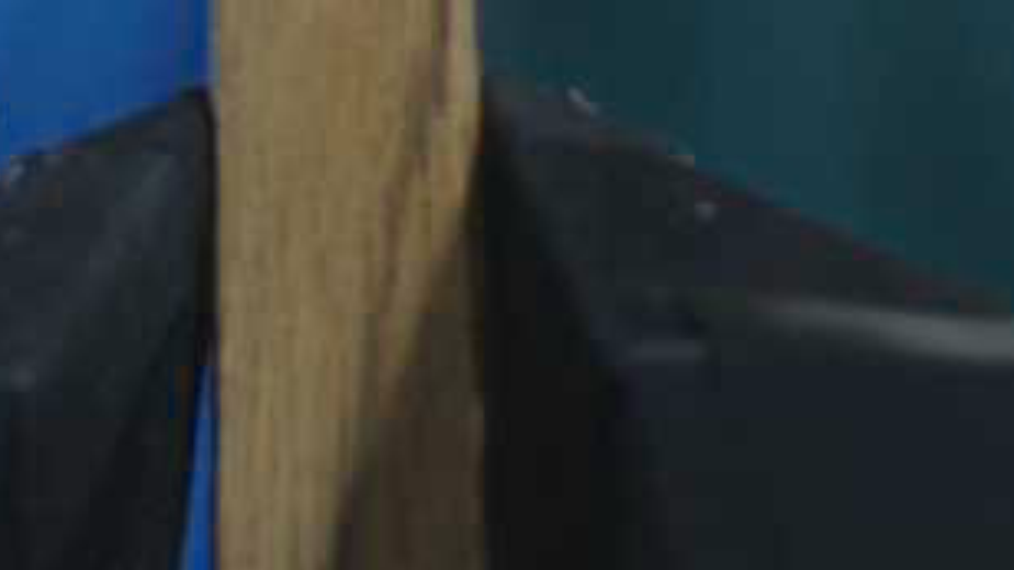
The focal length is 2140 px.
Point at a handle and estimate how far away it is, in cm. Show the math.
Pixel: (340, 34)
Edges: (218, 80), (479, 74)
Apparent span = √((479 - 218)² + (80 - 74)²) = 261 px
Real span ≈ 1.7 cm
Depth = focal length × real span / apparent span = 2140 × 1.7 / 261 = 13.9 cm
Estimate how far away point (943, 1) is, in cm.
58.9
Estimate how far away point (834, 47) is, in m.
0.60
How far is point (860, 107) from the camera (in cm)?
58.5
